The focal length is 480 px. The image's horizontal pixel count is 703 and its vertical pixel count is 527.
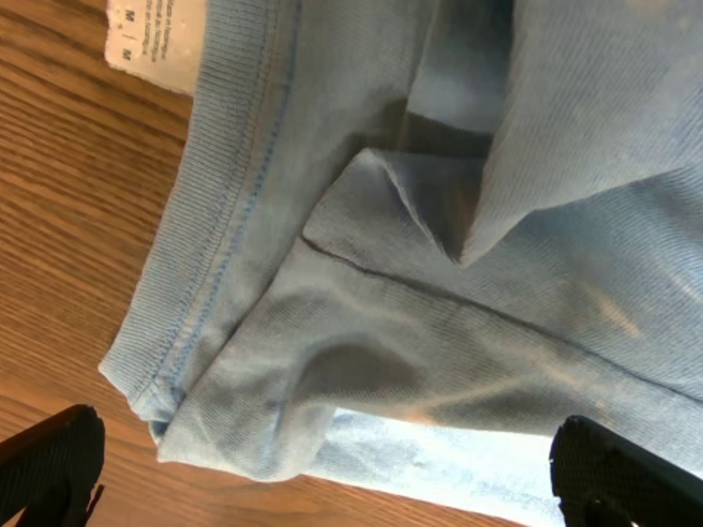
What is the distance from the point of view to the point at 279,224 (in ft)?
0.415

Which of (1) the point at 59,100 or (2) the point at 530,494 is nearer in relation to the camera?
(1) the point at 59,100

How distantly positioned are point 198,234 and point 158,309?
3.3cm

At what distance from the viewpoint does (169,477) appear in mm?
204

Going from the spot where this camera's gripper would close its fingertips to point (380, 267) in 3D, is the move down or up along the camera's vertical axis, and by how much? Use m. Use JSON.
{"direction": "up", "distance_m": 0.033}

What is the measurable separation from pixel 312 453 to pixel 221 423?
0.107 feet

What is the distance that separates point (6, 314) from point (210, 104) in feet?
0.392

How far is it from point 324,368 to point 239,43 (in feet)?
0.304

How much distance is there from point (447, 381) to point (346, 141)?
7.5cm

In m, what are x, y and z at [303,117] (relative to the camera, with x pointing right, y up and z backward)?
(-0.011, 0.034, -0.110)

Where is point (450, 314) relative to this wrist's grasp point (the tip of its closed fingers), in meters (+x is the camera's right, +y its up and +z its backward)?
(0.032, 0.020, -0.036)

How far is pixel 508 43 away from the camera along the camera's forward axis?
96 mm

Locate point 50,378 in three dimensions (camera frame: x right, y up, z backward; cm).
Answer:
(-11.8, -4.5, -18.0)

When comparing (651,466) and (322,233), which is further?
(322,233)

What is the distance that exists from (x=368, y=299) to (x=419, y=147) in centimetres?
4.4

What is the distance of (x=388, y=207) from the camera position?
117mm

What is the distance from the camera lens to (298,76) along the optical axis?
0.105 m

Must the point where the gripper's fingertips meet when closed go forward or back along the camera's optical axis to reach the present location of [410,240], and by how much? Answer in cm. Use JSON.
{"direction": "forward", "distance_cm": 2.6}

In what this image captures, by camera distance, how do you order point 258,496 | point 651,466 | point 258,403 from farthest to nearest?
point 258,496
point 258,403
point 651,466

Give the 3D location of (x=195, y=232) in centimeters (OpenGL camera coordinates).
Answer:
(-4.4, 0.9, -13.1)

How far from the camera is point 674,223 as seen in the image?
0.109m

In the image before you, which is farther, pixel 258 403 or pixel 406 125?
pixel 258 403

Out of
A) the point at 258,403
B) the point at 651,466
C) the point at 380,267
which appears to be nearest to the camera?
the point at 651,466

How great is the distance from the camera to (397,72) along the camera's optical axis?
102mm

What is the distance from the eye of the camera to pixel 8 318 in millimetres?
166

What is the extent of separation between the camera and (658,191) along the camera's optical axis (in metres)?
0.106

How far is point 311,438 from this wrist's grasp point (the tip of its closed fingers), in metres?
0.068
